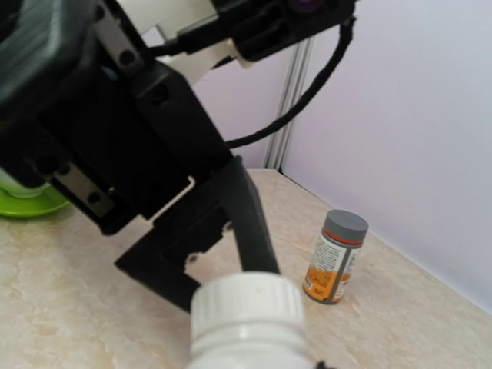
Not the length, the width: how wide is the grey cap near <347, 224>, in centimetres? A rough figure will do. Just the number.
5
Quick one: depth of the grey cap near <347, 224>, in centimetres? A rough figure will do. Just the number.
44
